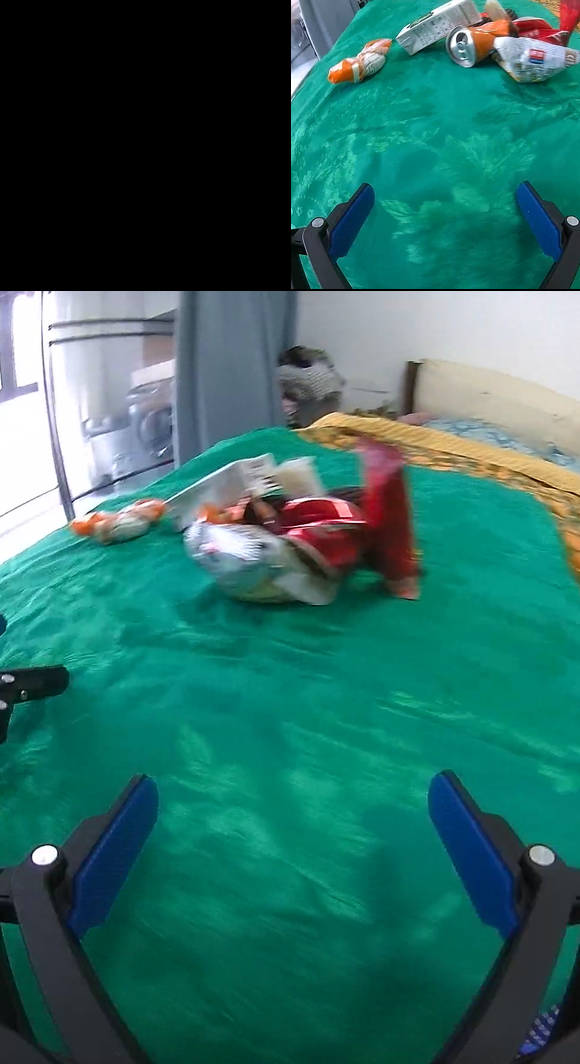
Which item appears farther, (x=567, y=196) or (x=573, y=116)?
(x=573, y=116)

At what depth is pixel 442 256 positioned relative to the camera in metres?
0.096

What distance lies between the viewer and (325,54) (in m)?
1.275

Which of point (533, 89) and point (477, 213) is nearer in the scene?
point (477, 213)

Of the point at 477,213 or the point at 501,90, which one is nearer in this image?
the point at 477,213

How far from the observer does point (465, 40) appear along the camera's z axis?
18.0 centimetres

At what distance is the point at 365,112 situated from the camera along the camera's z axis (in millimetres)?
181

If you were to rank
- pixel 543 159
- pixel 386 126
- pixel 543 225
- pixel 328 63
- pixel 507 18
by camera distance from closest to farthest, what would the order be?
pixel 543 225 → pixel 543 159 → pixel 386 126 → pixel 507 18 → pixel 328 63

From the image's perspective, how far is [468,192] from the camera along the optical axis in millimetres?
119

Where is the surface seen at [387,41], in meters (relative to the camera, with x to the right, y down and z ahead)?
(-0.076, -0.155, 0.228)

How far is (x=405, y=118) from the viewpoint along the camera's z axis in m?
0.167

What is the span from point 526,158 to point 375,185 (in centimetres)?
12.0

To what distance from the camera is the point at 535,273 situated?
0.254ft

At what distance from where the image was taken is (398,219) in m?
0.114

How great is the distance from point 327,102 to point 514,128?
22.9 centimetres

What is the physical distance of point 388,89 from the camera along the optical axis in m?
0.199

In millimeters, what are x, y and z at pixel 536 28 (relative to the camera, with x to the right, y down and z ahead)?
(133, -155, 170)

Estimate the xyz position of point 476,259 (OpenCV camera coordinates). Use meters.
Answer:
(0.024, 0.072, 0.092)

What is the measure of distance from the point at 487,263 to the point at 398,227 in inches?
2.50

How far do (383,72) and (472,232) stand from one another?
0.220 metres

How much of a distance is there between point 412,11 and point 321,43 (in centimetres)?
136.1

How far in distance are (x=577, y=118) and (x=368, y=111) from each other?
0.224 metres

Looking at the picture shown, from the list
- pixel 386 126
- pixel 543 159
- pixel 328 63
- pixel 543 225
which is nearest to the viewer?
pixel 543 225
